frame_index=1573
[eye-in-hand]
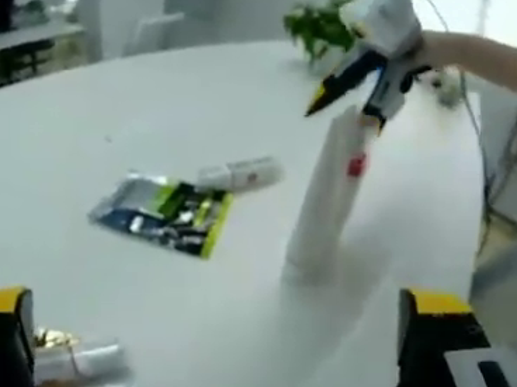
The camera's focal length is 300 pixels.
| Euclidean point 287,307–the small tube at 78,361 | 7.8 inches |
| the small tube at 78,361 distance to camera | 6.8 inches |
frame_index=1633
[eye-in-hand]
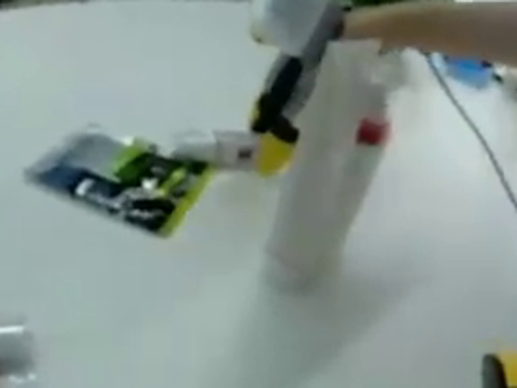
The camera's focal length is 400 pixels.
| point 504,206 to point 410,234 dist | 8.6 inches |
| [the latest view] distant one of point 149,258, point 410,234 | point 410,234 |
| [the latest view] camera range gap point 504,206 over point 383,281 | 6.4 inches |
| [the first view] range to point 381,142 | 24.4 inches |
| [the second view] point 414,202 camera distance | 17.6 inches |
